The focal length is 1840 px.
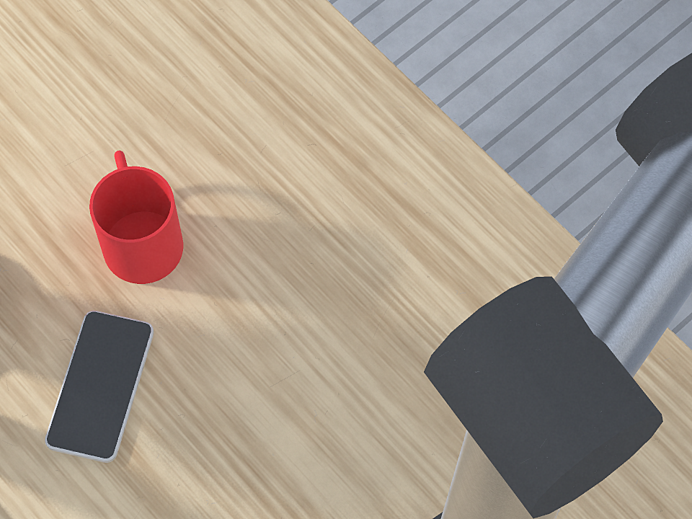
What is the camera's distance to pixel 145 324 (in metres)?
1.75

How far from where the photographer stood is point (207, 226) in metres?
1.80

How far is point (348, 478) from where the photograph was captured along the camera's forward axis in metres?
1.69

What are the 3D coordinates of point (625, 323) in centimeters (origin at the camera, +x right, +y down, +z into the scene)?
(17.5, 4.0, 114.8)

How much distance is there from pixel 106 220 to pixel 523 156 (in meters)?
1.03

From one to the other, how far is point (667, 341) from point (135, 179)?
52.8 cm

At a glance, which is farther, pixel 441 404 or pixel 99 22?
pixel 99 22

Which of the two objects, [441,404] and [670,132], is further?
[441,404]

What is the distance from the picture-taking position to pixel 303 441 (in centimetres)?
170.8

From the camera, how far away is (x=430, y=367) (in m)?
1.14

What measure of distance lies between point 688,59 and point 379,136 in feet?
1.96

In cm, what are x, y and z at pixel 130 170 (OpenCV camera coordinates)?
(-20.2, -8.3, 171.9)

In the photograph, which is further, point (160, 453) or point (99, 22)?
point (99, 22)

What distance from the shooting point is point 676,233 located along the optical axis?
119.9 cm

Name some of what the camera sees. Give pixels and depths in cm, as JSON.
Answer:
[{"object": "phone", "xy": [99, 386], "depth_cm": 172.2}]

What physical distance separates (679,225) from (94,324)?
717 mm

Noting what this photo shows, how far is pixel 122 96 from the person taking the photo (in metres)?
1.86

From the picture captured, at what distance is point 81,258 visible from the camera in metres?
1.78
